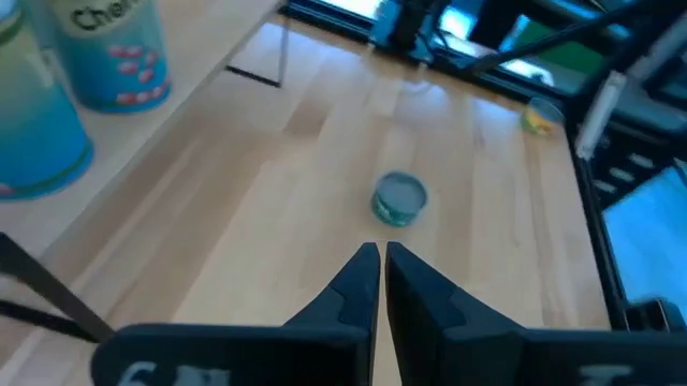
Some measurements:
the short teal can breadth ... 6.3 centimeters
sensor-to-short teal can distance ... 42.6 centimeters
